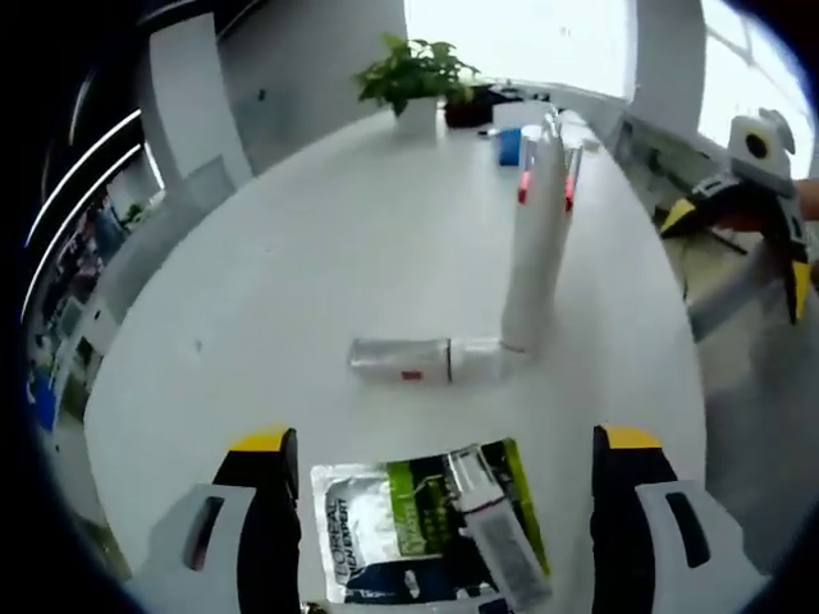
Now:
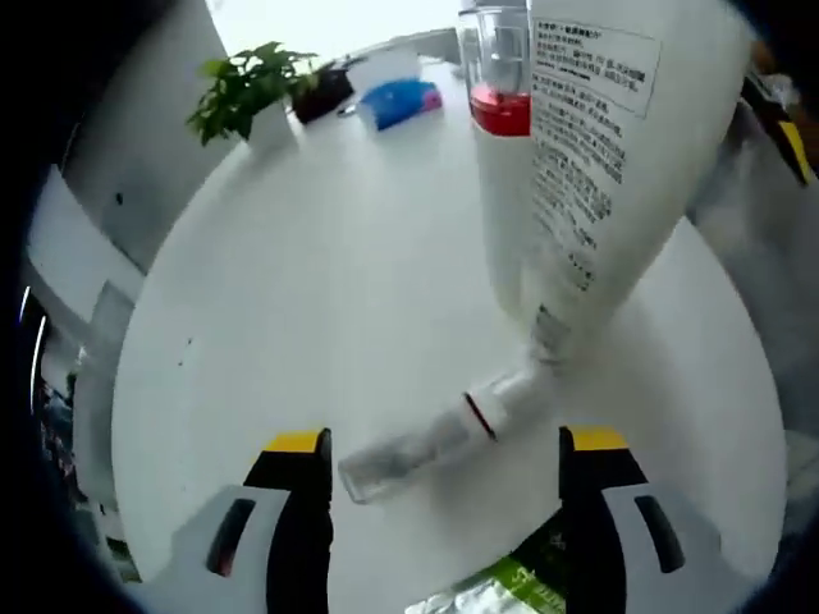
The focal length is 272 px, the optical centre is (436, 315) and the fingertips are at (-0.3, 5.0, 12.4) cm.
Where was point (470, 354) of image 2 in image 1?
[466, 322]
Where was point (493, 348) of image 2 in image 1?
[483, 321]
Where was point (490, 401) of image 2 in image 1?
[460, 352]
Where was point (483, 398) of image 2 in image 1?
[456, 348]
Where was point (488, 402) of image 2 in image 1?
[458, 352]
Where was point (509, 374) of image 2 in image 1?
[482, 344]
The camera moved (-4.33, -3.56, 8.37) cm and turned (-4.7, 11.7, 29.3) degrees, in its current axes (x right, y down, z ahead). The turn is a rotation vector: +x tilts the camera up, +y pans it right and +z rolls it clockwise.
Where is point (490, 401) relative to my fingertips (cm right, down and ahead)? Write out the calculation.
Match in image 1: (460, 352)
Lens distortion: small
Without the rotation = (460, 352) rotated by (4.7, -11.7, -29.3) degrees = (416, 328)
Parallax in x = 416 - 490 = -74 px
Pixels from centre = 416 - 436 = -20 px
Depth = (focal length * move right - pixels from centre * move ahead) / parallax = (272 * (-4.33) - (-20) * 8.37) / (-74) = (-1177.76 - (-167.4)) / (-74) = -1010.36 / (-74) = 13.7 cm
Right of the camera ≈ 2.9 cm
Down from the camera ≈ 4.5 cm
From the fingertips = (right, down, depth) - fingertips = (2.9, 4.5, 13.7) - (-0.3, 5.0, 12.4) = (3.2, -0.5, 1.3) cm
Would closing now pinch that exact spot? maybe
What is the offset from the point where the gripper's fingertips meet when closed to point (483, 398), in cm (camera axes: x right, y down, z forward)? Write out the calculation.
Match in image 1: (456, 348)
Lens distortion: small
Without the rotation = (456, 348) rotated by (4.7, -11.7, -29.3) degrees = (411, 326)
Parallax in x = 411 - 483 = -72 px
Pixels from centre = 411 - 436 = -25 px
Depth = (focal length * move right - pixels from centre * move ahead) / parallax = (272 * (-4.33) - (-25) * 8.37) / (-72) = (-1177.76 - (-209.25)) / (-72) = -968.51 / (-72) = 13.5 cm
Right of the camera ≈ 2.4 cm
Down from the camera ≈ 4.3 cm
From the fingertips = (right, down, depth) - fingertips = (2.4, 4.3, 13.5) - (-0.3, 5.0, 12.4) = (2.7, -0.7, 1.1) cm
Would closing now pinch that exact spot? maybe
